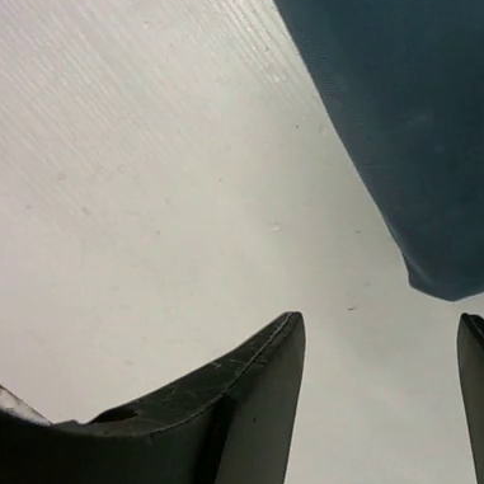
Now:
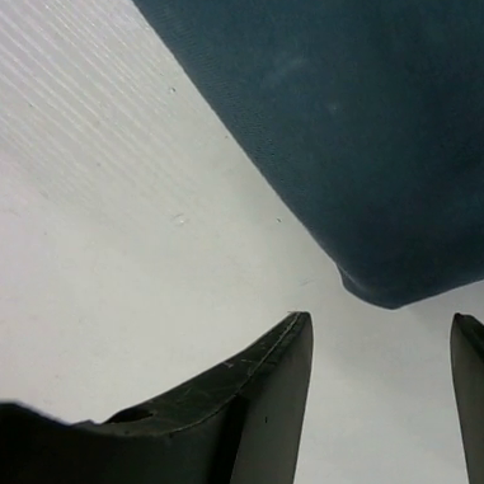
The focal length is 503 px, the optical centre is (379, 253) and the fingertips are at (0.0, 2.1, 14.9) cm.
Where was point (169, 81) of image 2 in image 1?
[295, 120]
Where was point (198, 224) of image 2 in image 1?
[291, 231]
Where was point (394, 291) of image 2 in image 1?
[457, 286]
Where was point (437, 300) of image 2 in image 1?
out of view
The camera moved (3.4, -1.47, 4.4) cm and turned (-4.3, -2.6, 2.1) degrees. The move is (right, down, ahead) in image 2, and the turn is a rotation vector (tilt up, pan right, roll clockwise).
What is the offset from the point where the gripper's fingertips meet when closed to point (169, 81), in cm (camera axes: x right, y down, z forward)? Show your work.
Same point in image 1: (295, 120)
Lens distortion: small
With the camera's turn undone = (295, 120) rotated by (4.3, 2.6, -2.1) degrees = (311, 83)
Disparity in x = 311 - 169 = 142 px
Pixels from centre = 311 - 379 = -68 px
Depth = (focal length * move right - pixels from centre * move ahead) / disparity = (503 * 3.4 - (-68) * 4.4) / 142 = (1710.2 - (-299.2)) / 142 = 2009.4 / 142 = 14.2 cm
Right of the camera = (x - centre x) * depth / focal length = (169 - 379) * 14.2 / 503 = -5.9 cm
Down from the camera = (y - centre y) * depth / focal length = (81 - 253) * 14.2 / 503 = -4.9 cm
Offset = (right, down, depth) - fingertips = (-5.9, -4.9, 14.2) - (0.0, 2.1, 14.9) = (-5.9, -7.0, -0.7) cm
Between the fingers? no
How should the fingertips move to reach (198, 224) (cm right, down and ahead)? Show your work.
Same point in image 1: (291, 231)
Lens distortion: small
With the camera's turn undone = (291, 231) rotated by (4.3, 2.6, -2.1) degrees = (312, 196)
Disparity in x = 312 - 198 = 114 px
Pixels from centre = 312 - 379 = -67 px
Depth = (focal length * move right - pixels from centre * move ahead) / disparity = (503 * 3.4 - (-67) * 4.4) / 114 = (1710.2 - (-294.8)) / 114 = 2005 / 114 = 17.6 cm
Right of the camera = (x - centre x) * depth / focal length = (198 - 379) * 17.6 / 503 = -6.3 cm
Down from the camera = (y - centre y) * depth / focal length = (224 - 253) * 17.6 / 503 = -1.0 cm
Offset = (right, down, depth) - fingertips = (-6.3, -1.0, 17.6) - (0.0, 2.1, 14.9) = (-6.3, -3.1, 2.7) cm
Between the fingers? no
